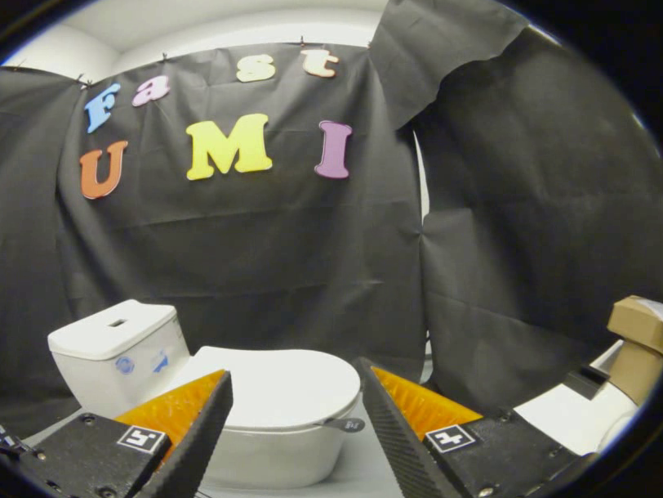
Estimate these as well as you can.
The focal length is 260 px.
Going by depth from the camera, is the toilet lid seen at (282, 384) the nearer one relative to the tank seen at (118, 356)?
no

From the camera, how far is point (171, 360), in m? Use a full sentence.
From the lens, point (171, 360) is about 0.544 m away.

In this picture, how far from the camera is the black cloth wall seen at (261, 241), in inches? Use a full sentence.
The range from the camera to the black cloth wall seen at (261, 241) is 45.7 in.

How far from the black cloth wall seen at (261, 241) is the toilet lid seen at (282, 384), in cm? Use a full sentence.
The vector from the toilet lid seen at (282, 384) to the black cloth wall seen at (261, 241) has a length of 78.9 cm.

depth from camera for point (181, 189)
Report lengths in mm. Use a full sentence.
The range from the camera to point (181, 189) is 1078 mm.

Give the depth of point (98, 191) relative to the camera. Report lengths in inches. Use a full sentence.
The camera is separated from point (98, 191) by 38.9 in.

